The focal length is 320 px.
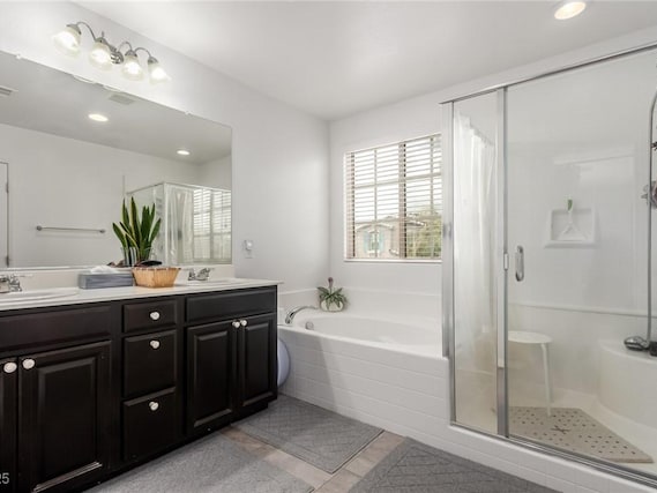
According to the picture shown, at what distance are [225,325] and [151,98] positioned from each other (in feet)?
5.09

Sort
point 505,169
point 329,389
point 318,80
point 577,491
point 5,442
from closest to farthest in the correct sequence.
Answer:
point 5,442
point 577,491
point 505,169
point 329,389
point 318,80

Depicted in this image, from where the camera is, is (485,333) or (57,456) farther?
(485,333)

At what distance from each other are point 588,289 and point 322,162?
2.53 metres

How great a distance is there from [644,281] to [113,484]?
10.4 feet

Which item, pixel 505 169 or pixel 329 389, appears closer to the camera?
pixel 505 169

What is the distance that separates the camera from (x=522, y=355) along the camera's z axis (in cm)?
212

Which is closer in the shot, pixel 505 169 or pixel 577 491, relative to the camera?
pixel 577 491

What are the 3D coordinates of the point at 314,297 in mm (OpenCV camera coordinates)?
(-152, 531, 3372)

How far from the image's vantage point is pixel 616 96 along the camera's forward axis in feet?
7.28

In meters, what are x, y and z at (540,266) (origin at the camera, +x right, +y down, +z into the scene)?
(1.55, 0.14, 2.44)

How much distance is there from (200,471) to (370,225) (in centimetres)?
251

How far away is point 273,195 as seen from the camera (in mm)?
2934

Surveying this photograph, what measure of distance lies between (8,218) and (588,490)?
299 cm

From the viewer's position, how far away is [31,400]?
1181mm

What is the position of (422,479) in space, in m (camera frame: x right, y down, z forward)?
(0.44, 1.10, 1.55)

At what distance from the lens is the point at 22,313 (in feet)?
3.84

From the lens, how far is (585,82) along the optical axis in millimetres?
2284

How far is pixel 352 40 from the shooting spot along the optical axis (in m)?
2.16

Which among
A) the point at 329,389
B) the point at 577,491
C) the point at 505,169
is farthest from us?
the point at 329,389

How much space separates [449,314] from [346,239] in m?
1.76

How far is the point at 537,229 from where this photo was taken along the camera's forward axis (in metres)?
2.41

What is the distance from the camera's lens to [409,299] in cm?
304
